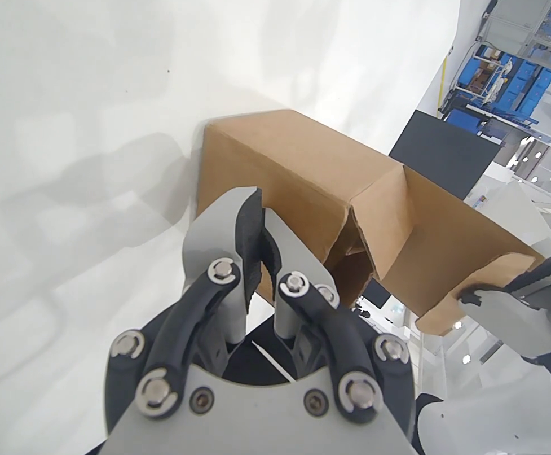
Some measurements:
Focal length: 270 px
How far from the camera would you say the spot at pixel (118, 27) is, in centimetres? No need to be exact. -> 8 cm.
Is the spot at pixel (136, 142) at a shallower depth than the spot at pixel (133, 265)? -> Yes.
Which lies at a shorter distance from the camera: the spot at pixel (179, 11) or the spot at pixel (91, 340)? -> The spot at pixel (179, 11).
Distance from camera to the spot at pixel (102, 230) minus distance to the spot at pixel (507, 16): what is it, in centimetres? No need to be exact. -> -400 cm.
